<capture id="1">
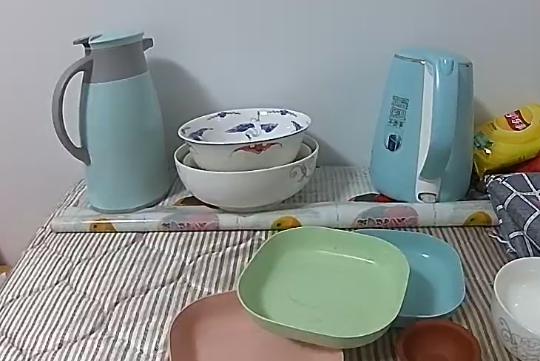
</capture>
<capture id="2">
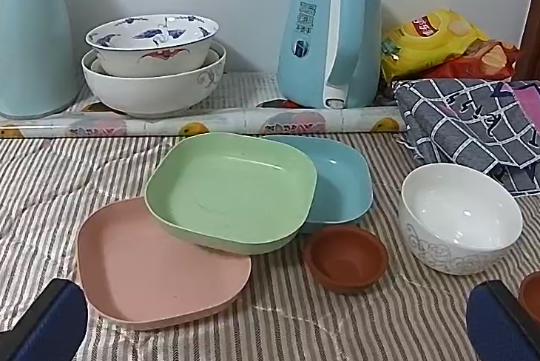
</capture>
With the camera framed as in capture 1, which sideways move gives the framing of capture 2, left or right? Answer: right
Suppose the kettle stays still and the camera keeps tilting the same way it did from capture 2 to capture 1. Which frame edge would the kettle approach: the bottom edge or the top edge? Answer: the bottom edge
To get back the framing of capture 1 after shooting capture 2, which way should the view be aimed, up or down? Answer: up
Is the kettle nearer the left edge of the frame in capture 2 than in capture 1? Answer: yes
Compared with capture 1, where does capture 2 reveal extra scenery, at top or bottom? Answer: bottom
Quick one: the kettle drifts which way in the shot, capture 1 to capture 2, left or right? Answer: left
